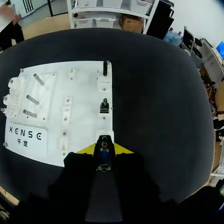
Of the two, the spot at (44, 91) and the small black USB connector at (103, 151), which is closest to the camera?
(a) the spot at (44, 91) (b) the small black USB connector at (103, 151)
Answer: b
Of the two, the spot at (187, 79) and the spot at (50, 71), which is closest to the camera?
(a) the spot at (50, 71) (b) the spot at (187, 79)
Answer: a
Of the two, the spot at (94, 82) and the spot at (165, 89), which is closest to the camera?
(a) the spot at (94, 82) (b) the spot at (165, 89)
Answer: a
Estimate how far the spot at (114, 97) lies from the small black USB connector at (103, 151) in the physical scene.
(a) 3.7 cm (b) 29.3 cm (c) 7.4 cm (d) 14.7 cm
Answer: d
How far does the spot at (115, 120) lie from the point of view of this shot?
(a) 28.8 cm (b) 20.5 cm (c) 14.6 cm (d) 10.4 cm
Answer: b
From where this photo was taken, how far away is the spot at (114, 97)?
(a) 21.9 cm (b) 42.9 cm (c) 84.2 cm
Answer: a
